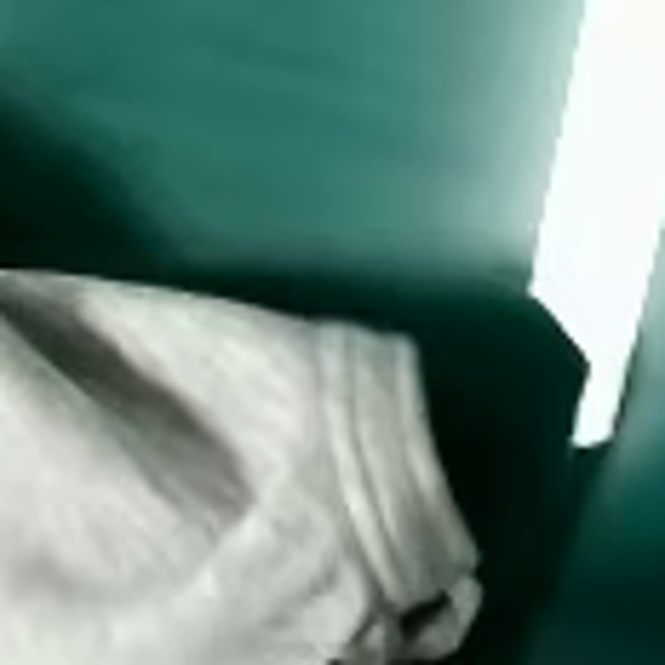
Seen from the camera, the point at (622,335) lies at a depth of 14.0 cm.
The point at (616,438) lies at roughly 14.4 cm from the camera.
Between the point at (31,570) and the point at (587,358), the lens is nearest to the point at (587,358).
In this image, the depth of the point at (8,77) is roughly 17.3 cm.
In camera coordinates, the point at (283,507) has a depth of 15.4 cm.
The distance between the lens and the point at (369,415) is 15.0 cm.
